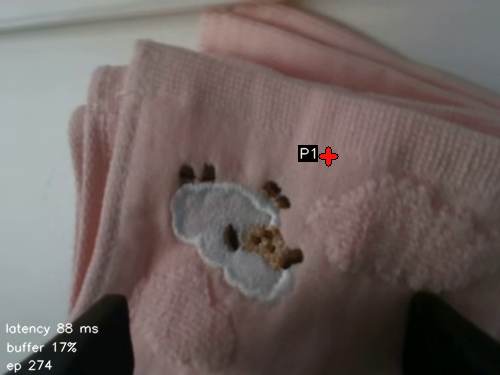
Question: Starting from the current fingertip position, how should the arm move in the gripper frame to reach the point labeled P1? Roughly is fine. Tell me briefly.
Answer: It's 2 cm to the right, 4 cm up and 2 cm forward.

